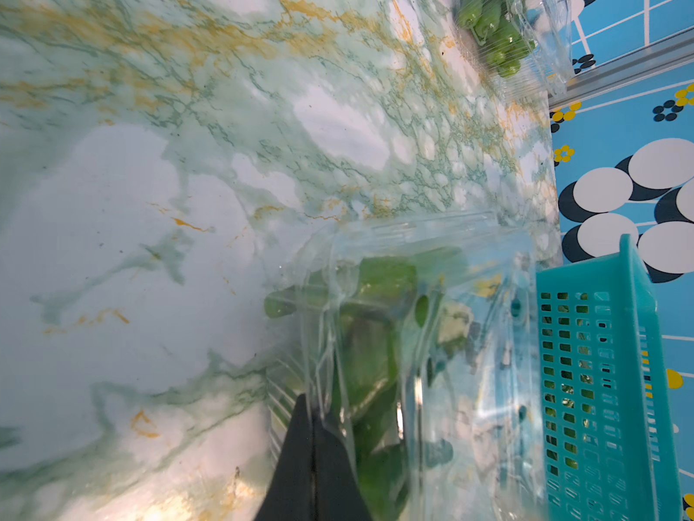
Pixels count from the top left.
[INFO] the teal basket at 609,442 left or right of hand: right
[INFO] approach-axis distance from the gripper tips to the teal basket at 609,442: 7 centimeters
[INFO] up/down move to align with the teal basket at 609,442 (tool frame): down by 14 centimeters
